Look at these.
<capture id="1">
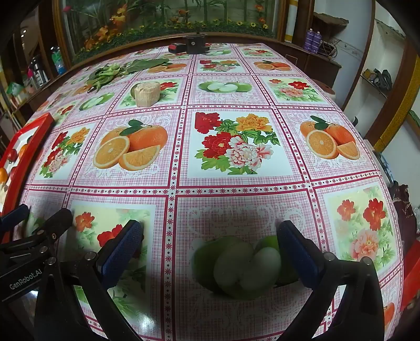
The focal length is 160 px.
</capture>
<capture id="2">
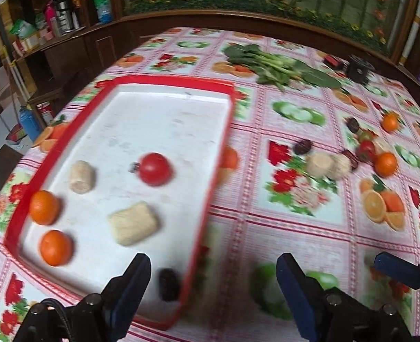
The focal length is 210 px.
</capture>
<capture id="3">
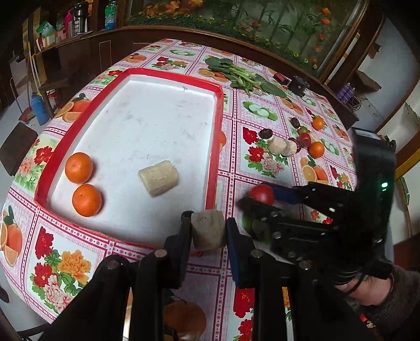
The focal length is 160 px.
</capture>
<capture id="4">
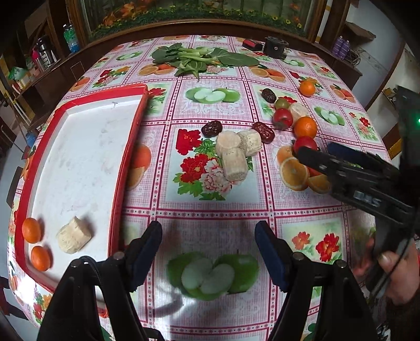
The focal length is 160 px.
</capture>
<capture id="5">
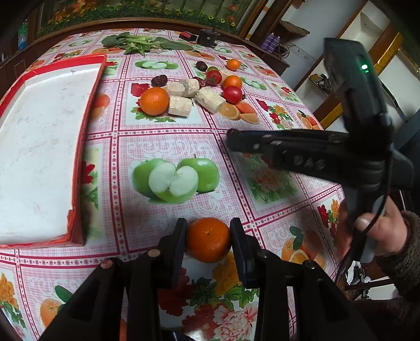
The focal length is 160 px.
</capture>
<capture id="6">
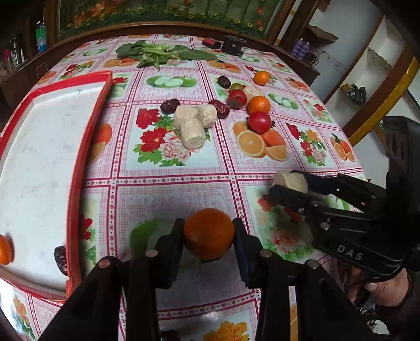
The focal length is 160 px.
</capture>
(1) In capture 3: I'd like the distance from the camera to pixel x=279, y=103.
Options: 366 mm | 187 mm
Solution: 366 mm
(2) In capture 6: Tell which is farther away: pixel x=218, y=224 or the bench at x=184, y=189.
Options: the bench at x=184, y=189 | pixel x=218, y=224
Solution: the bench at x=184, y=189
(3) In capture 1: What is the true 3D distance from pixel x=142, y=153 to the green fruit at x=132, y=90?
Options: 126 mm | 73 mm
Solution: 126 mm
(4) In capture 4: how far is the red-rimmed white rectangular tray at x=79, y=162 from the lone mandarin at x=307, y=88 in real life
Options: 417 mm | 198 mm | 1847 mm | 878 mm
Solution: 417 mm
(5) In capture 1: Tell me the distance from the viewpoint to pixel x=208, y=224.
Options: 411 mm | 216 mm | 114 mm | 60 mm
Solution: 114 mm
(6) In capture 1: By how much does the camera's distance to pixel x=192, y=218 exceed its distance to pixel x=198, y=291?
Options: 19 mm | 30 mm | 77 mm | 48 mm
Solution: 30 mm
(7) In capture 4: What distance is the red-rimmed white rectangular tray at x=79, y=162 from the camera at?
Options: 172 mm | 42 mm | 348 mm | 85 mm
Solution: 172 mm
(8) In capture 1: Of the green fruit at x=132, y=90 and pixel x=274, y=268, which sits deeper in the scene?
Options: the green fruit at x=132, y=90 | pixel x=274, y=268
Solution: the green fruit at x=132, y=90
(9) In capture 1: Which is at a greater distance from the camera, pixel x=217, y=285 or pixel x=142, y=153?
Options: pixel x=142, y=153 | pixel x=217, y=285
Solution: pixel x=142, y=153
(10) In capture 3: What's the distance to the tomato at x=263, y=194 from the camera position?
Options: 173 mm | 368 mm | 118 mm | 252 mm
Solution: 173 mm
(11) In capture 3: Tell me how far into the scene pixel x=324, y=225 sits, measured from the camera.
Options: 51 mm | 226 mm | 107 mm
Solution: 107 mm
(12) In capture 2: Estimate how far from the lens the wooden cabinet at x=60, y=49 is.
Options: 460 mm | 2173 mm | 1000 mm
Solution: 1000 mm
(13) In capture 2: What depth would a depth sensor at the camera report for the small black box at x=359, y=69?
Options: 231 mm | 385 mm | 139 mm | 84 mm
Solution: 385 mm
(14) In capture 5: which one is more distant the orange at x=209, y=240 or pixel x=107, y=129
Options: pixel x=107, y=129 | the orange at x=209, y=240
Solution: pixel x=107, y=129
